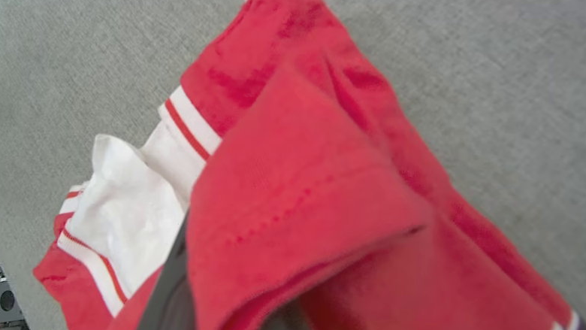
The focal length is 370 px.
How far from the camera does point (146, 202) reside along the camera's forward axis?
0.434 feet

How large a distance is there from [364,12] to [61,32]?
0.564 ft

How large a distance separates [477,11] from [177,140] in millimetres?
125

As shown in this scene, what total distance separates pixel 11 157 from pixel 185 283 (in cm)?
20.1

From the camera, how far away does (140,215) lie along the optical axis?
0.435 ft

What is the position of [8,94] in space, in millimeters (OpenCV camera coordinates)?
(-181, -47, 205)

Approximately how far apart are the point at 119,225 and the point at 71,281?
5.8cm

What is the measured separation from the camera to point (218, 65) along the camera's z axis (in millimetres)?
125

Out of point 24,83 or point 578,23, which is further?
point 24,83

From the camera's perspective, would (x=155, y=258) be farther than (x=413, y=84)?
No

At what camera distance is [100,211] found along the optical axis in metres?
0.136

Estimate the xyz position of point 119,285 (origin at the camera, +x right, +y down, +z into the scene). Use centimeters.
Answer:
(-7.6, 5.3, 14.8)

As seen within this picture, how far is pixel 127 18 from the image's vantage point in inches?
7.46

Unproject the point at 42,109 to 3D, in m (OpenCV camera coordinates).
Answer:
(-0.148, -0.034, 0.194)

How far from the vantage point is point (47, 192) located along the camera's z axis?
0.184 m

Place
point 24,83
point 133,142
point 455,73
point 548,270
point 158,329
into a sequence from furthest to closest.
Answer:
point 24,83 > point 133,142 > point 455,73 > point 548,270 > point 158,329

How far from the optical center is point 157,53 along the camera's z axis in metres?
0.180

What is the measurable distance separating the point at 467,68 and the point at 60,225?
0.189 m

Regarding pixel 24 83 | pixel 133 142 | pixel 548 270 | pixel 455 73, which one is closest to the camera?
pixel 548 270

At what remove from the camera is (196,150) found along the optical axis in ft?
0.432

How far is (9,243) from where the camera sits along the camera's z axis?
0.192 metres

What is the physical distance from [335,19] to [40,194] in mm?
180
